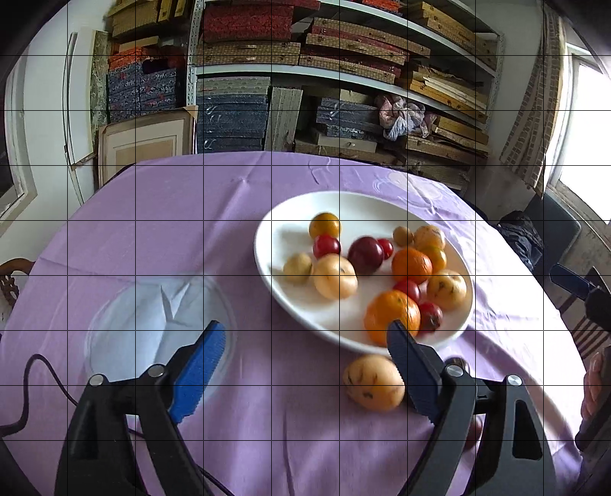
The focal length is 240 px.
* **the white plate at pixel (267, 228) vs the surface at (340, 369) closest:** the surface at (340, 369)
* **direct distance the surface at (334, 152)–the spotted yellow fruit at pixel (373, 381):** 132 cm
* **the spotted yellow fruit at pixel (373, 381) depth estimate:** 14 cm
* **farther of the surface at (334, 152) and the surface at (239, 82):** the surface at (334, 152)
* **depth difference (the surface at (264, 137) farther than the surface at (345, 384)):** 104 cm
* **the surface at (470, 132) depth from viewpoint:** 111 cm
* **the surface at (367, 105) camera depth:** 111 cm
